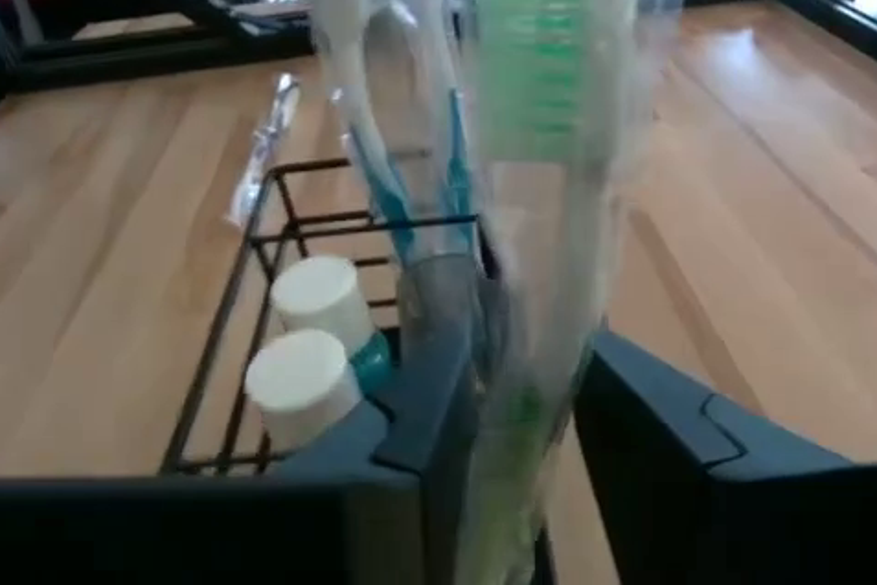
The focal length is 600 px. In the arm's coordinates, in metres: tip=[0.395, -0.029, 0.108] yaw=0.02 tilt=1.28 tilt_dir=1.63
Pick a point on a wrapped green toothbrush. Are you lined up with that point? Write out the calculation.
Wrapped green toothbrush: at (548, 142)
Where the gripper would land if lowered vertically: (531, 349)
Gap right in the picture: about 0.005 m
Gap up in the picture: about 0.003 m
Picture right, in the arm's axes = (cos(yaw), sin(yaw)) = (cos(0.02), sin(0.02)) = (1.000, 0.020)
Picture up, in the arm's axes = (-sin(yaw), cos(yaw)) = (-0.020, 1.000)
Move = gap right * picture right + gap up * picture up = 0.005 * (1.000, 0.020) + 0.003 * (-0.020, 1.000) = (0.005, 0.003) m
New position = tip + move = (0.395, -0.029) + (0.005, 0.003) = (0.400, -0.026) m
Length of the move = sqrt(0.005^2 + 0.003^2) = 0.006 m
Lined up (within 0.02 m)? 0.006 < 0.02, so yes
